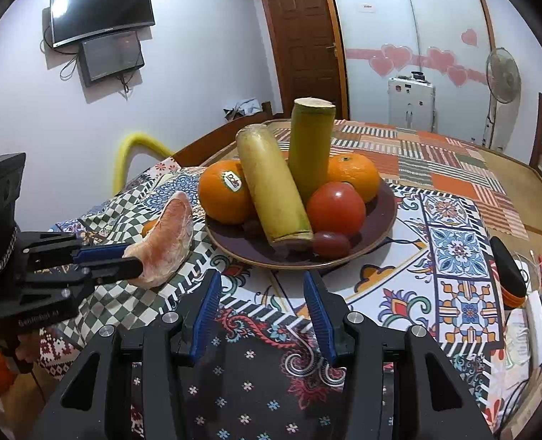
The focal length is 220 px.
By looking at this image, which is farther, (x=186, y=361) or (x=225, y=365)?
(x=225, y=365)

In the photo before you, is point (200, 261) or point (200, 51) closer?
point (200, 261)

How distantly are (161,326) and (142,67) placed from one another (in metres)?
1.590

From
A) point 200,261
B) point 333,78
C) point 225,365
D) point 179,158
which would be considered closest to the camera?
point 225,365

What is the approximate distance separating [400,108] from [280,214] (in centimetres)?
168.2

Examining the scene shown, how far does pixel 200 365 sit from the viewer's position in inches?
4.68

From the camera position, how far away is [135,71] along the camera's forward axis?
962mm

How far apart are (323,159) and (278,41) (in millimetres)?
2841

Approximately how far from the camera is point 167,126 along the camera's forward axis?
1.333 m

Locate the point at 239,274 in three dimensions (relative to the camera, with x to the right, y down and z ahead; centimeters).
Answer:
(-2.7, 4.6, 18.3)

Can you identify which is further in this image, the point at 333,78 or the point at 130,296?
the point at 333,78

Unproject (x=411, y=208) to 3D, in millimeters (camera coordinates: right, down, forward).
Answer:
(161, -14, 216)

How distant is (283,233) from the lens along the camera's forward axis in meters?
0.155

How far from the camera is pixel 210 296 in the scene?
0.094 meters

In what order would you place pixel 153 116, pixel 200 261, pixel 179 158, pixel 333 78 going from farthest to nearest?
1. pixel 333 78
2. pixel 153 116
3. pixel 179 158
4. pixel 200 261

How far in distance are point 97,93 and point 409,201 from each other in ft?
4.725

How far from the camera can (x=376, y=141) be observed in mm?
859

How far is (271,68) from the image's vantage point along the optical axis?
234.1 centimetres

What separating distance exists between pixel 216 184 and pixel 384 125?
1198 mm

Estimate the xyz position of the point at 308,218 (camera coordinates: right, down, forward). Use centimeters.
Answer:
(2.9, -0.2, 17.0)

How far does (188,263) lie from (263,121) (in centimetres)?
128.2

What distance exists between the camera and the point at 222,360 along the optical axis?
0.398 feet

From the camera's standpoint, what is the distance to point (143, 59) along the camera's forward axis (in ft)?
3.199
